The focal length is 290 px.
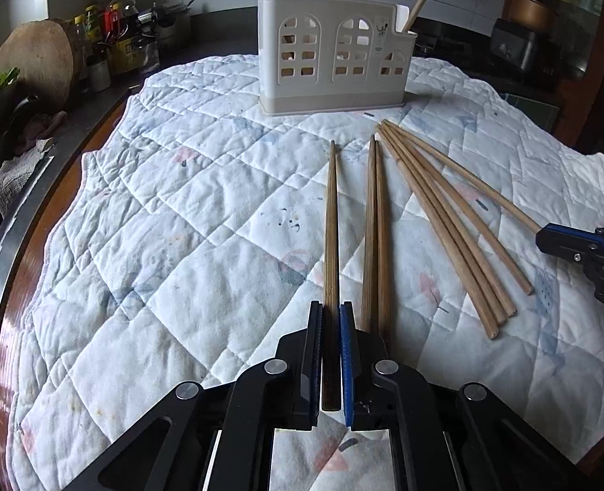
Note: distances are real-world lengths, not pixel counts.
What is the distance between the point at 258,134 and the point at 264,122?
0.029m

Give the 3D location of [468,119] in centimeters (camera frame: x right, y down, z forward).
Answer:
(23.3, -18.2, 33.2)

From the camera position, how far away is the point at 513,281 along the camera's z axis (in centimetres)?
15.8

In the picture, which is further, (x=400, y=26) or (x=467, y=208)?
(x=400, y=26)

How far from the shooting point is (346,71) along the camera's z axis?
11.00 inches

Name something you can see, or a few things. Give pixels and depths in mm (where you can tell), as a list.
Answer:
- white utensil holder (336, 58): 264 mm
- round wooden board (36, 58)
- round wooden table (17, 310)
- quilted cloth (166, 226): 196 mm
- dark chopstick (330, 226): 179 mm

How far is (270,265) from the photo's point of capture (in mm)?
173

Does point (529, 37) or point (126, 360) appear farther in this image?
point (529, 37)

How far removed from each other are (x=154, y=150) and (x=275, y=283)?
0.702 ft

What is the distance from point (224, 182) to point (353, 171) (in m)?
0.107

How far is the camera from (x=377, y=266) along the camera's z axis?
168mm

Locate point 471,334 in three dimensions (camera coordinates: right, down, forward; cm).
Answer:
(9.6, 5.2, 13.9)

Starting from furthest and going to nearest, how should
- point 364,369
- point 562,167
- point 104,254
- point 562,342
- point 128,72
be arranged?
point 128,72 > point 562,167 > point 104,254 > point 562,342 > point 364,369

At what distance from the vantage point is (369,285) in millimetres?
159

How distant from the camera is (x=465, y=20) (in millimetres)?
883

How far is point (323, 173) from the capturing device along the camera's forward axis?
232 millimetres

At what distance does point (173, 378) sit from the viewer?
0.419 feet

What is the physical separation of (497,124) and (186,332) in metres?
0.468
